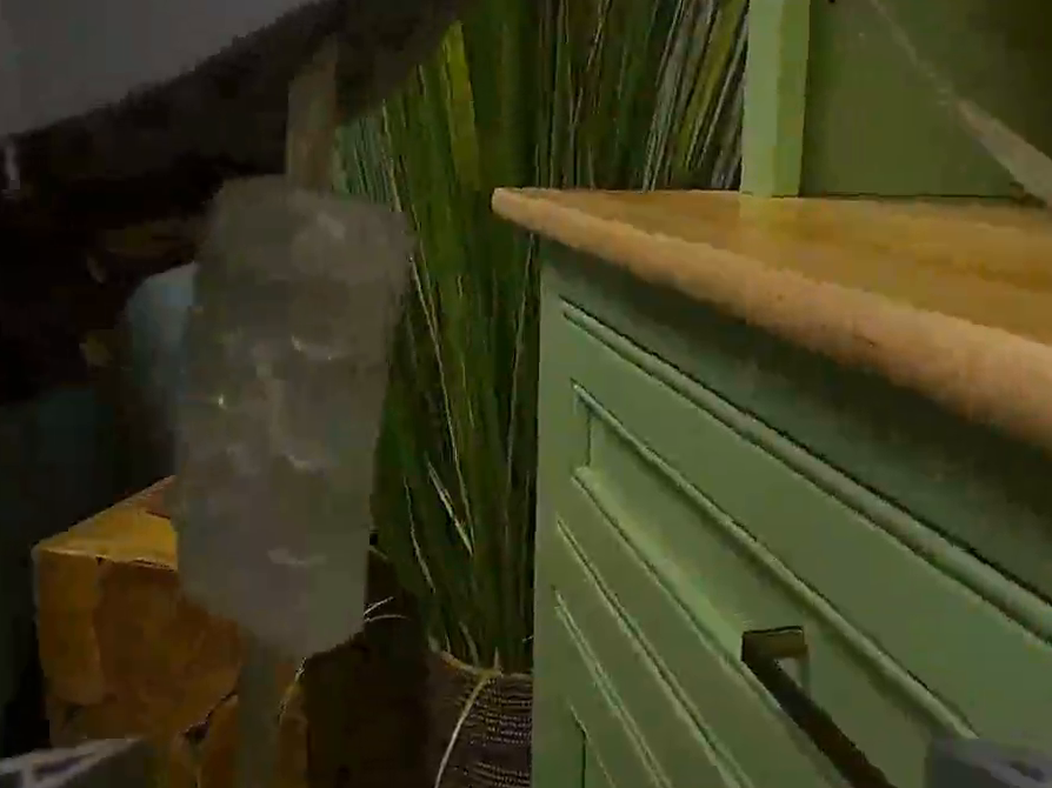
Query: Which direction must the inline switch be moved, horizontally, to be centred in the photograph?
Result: Right.
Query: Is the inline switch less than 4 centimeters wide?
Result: Yes.
